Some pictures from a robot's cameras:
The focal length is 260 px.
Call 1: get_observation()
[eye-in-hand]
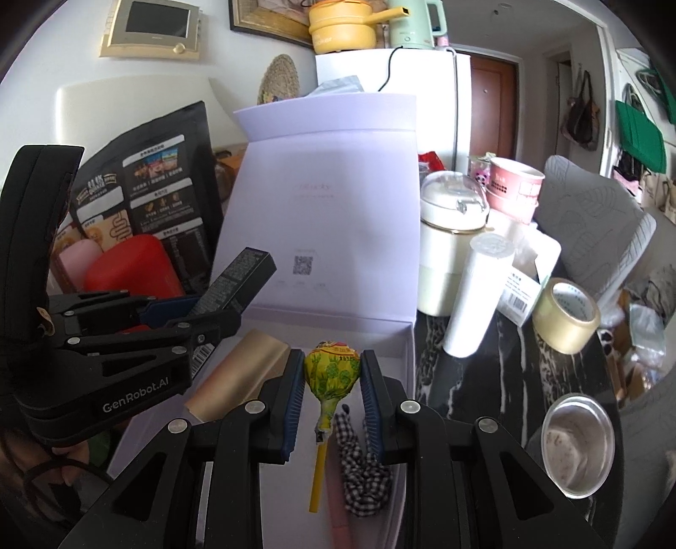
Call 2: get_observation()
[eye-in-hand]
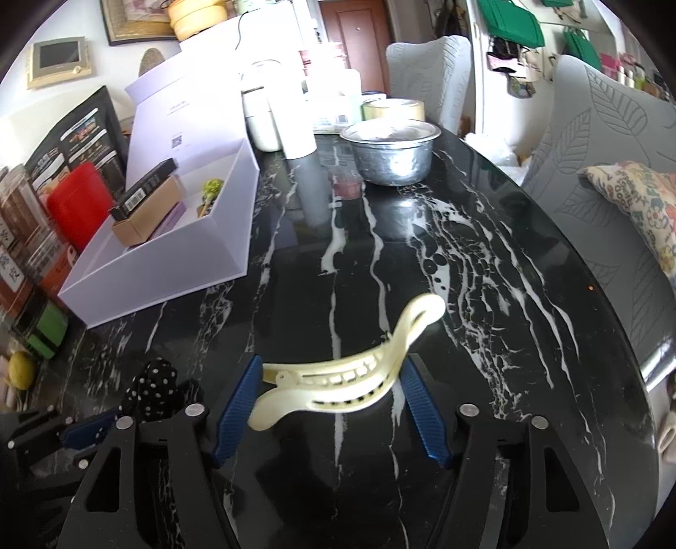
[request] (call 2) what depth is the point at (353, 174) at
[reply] 276 millimeters
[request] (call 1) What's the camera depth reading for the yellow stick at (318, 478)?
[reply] 95 millimeters
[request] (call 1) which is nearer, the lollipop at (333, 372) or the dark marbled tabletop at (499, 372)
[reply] the lollipop
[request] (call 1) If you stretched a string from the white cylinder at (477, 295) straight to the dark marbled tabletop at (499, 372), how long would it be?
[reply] 104 millimeters
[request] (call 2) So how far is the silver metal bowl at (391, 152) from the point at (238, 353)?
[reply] 197 millimeters
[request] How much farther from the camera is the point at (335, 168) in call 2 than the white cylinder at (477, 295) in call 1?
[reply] 89 millimeters
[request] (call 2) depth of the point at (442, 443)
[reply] 64 millimeters
